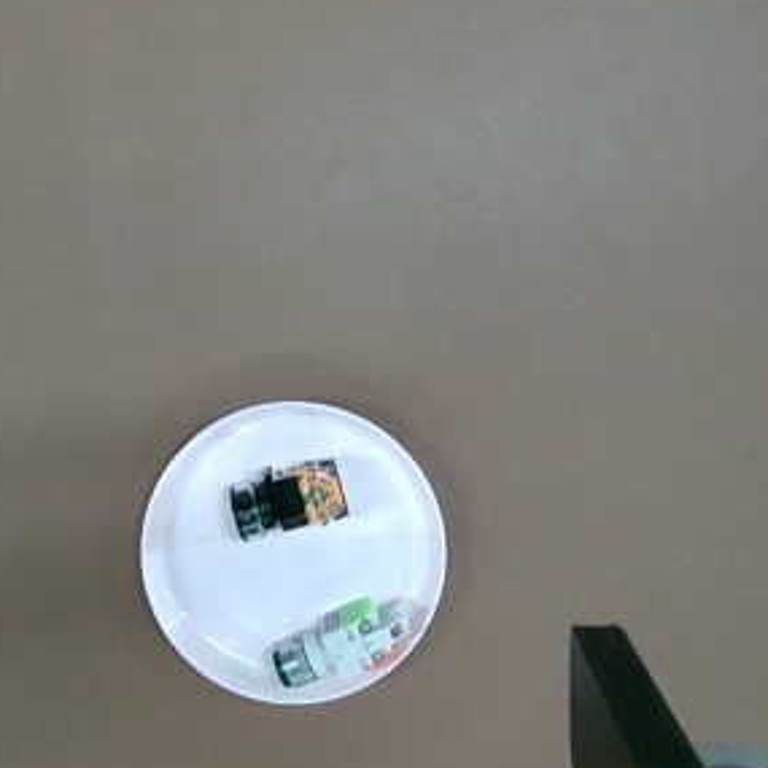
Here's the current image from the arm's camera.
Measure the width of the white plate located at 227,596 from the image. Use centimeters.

Roughly 18.4 centimeters

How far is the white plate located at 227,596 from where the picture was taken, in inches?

Roughly 25.4 inches

